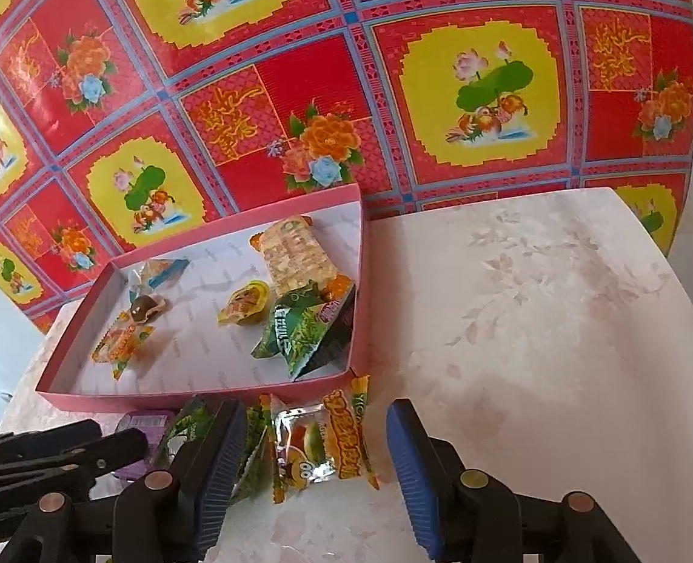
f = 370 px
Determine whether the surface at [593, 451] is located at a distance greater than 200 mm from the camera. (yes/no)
No
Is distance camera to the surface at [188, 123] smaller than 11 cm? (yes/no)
No
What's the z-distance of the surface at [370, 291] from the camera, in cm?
Roughly 24.3 cm
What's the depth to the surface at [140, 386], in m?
Roughly 0.239 m
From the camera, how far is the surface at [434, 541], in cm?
Roughly 6.2 cm
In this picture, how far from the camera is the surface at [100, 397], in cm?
Roughly 20.1 cm
